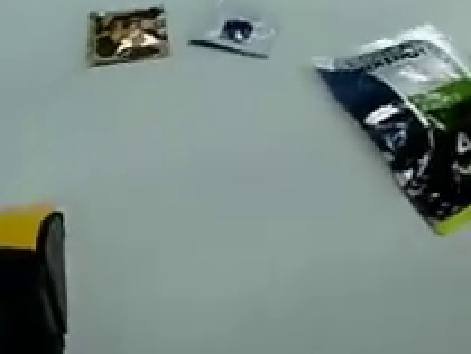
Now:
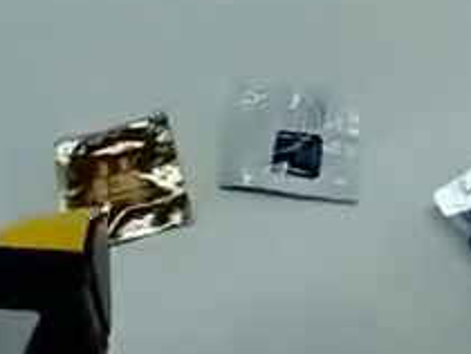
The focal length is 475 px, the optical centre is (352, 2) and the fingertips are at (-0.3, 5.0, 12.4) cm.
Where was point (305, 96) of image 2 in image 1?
[250, 7]
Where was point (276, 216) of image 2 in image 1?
[218, 59]
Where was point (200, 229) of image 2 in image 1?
[172, 60]
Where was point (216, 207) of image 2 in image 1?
[184, 50]
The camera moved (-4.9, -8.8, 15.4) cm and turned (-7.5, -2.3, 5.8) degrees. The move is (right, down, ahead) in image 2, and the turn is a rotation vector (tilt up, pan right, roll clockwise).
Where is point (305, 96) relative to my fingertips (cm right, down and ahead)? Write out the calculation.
Same point in image 1: (250, 7)
Lens distortion: small
With the camera's turn undone = (250, 7) rotated by (7.5, 2.3, -5.8) degrees = (267, -46)
Disparity in y = -46 - 96 = -142 px
Pixels from centre = -46 - 2 = -48 px
Depth = (focal length · move down - pixels from centre · move ahead) / disparity = (475 · (-8.8) - (-48) · 15.4) / (-142) = (-4180 - (-739.2)) / (-142) = -3440.8 / (-142) = 24.2 cm
Right of the camera = (x - centre x) · depth / focal length = (305 - 352) · 24.2 / 475 = -2.4 cm
Down from the camera = (y - centre y) · depth / focal length = (96 - 2) · 24.2 / 475 = 4.8 cm
Offset = (right, down, depth) - fingertips = (-2.4, 4.8, 24.2) - (-0.3, 5.0, 12.4) = (-2.1, -0.2, 11.8) cm
Between the fingers? no
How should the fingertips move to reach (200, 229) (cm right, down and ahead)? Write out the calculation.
Same point in image 1: (172, 60)
Lens distortion: too large to triangulate
Depth ≈ 18.1 cm
Right of the camera ≈ -6.5 cm
Down from the camera ≈ 9.8 cm
Offset = (right, down, depth) - fingertips = (-6.5, 9.8, 18.1) - (-0.3, 5.0, 12.4) = (-6.2, 4.8, 5.7) cm
Between the fingers? no
